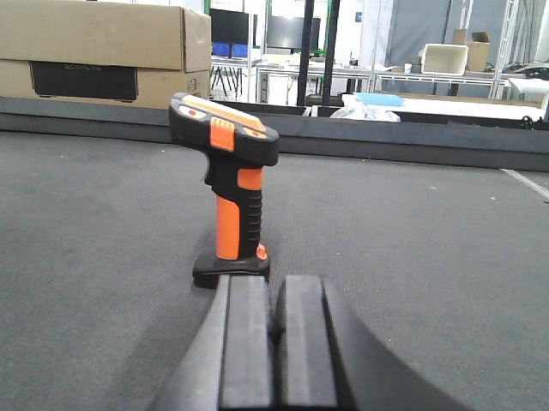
Operator: Which one's further back, the spot at pixel (x=308, y=220) or the spot at pixel (x=456, y=305)?
Robot: The spot at pixel (x=308, y=220).
Operator: The spot at pixel (x=112, y=36) — depth?
Robot: 0.930 m.
Operator: How much distance separates the camera from the spot at pixel (x=117, y=136)?
Robot: 0.979 m.
Operator: Please tell me the depth of the spot at pixel (x=322, y=167) as seen from the camera.
Robot: 0.850 m.
Operator: Depth to the spot at pixel (x=497, y=289), please.
Robot: 0.449 m.
Operator: Would you say the spot at pixel (x=238, y=145) lies more than 0.5 m from where the camera is?
Robot: Nope.
